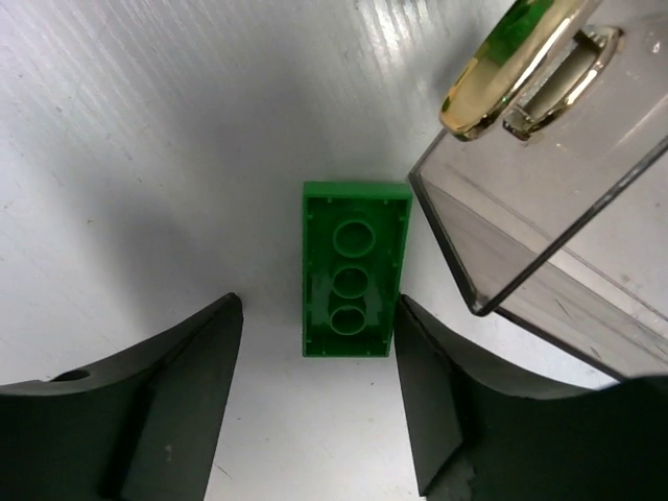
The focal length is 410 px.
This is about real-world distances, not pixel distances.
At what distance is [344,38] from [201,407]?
0.336ft

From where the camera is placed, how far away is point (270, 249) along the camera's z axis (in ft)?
0.458

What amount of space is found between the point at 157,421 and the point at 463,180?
0.084m

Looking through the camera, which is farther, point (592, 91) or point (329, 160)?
point (329, 160)

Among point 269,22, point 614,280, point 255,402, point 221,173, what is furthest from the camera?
point 255,402

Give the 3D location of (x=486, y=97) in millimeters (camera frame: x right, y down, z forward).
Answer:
(29, -30, 76)

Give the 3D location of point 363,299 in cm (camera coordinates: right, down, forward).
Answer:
(1.0, 1.4, 13.8)

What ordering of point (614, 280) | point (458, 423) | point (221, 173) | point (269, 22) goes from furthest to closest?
point (614, 280), point (221, 173), point (269, 22), point (458, 423)

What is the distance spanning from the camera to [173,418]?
0.279 ft

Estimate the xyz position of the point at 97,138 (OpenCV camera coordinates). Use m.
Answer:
(-0.069, -0.034, 0.118)

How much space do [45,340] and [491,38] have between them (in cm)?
18.0

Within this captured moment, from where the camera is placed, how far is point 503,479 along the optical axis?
60 millimetres

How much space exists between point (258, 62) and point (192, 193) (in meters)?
0.045

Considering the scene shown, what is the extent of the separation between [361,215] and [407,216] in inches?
0.53

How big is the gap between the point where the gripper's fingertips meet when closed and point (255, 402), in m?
0.063

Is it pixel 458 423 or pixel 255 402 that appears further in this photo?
pixel 255 402

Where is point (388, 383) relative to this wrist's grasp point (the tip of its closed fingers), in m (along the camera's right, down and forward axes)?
(0.030, 0.038, 0.027)

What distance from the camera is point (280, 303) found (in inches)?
5.96

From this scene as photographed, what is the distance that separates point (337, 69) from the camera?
111mm

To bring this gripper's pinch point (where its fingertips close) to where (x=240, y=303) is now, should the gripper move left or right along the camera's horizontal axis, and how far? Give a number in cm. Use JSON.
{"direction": "left", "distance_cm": 2.7}

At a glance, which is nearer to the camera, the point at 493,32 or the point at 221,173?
the point at 493,32

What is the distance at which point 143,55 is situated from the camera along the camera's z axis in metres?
0.107

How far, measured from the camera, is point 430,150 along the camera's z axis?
12.1 cm

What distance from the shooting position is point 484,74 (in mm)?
81

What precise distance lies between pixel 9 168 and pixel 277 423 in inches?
5.57

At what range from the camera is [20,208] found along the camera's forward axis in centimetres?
12.8

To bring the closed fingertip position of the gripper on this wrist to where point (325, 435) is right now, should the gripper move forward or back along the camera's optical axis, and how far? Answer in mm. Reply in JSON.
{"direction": "forward", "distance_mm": 44}
